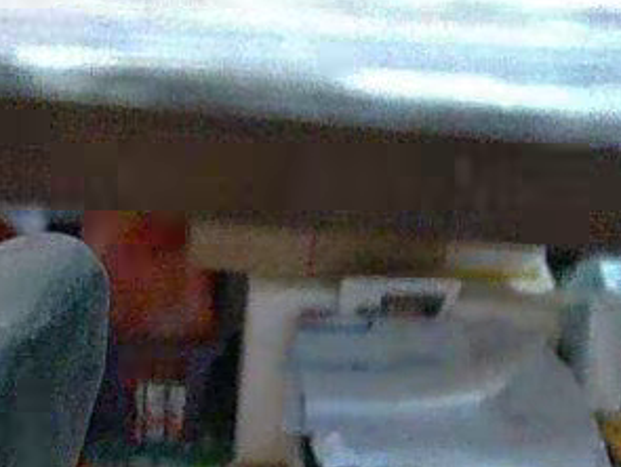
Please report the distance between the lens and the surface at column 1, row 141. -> 39.4 cm
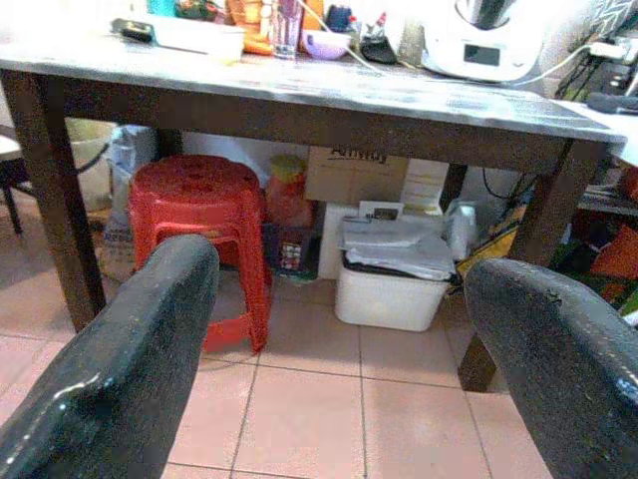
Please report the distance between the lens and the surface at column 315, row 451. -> 88.9 cm
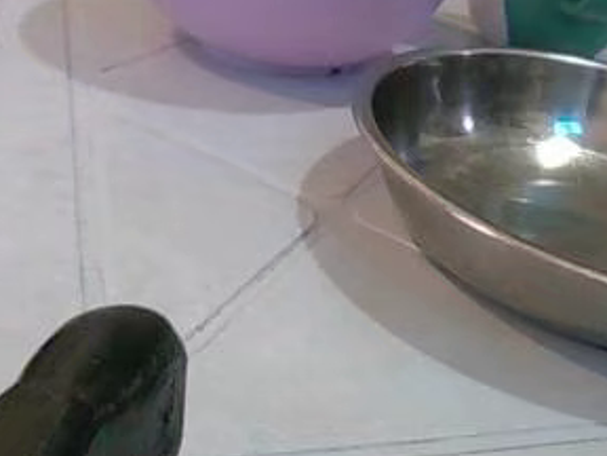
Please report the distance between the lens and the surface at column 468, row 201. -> 26.0 cm
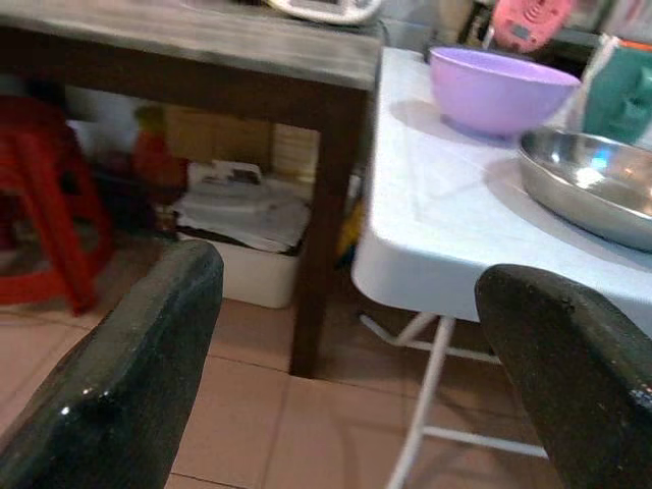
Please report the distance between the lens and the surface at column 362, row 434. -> 88.7 cm
